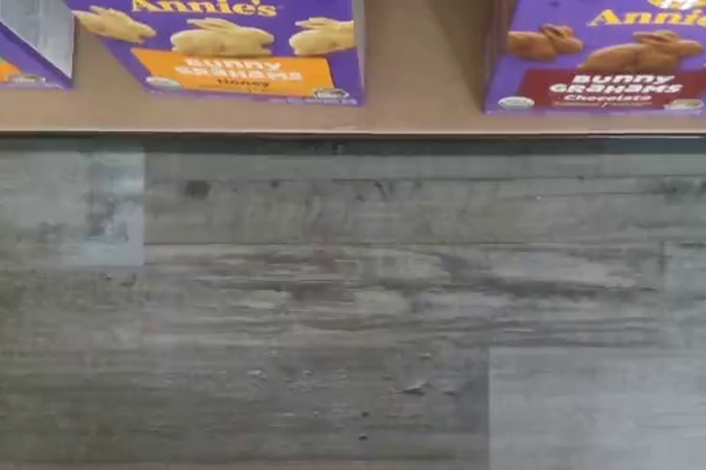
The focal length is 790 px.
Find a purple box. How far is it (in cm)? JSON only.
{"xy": [283, 51], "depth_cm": 41.5}
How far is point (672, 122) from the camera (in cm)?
50.2
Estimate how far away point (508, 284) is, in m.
0.57
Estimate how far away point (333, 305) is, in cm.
57.1
